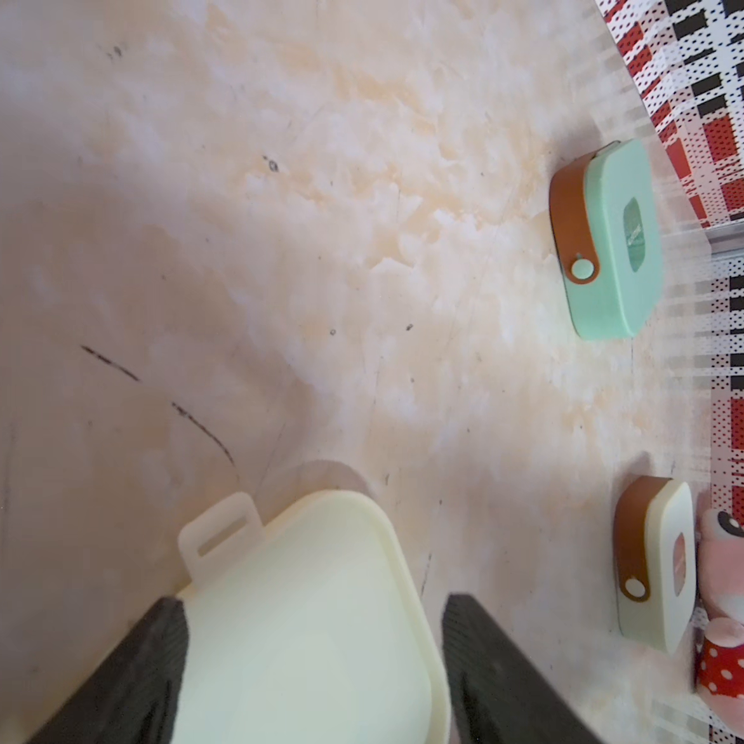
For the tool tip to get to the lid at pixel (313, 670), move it 0 cm right, 5 cm down and 2 cm forward.
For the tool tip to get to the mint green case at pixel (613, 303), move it 18 cm right, 1 cm up and 18 cm forward.
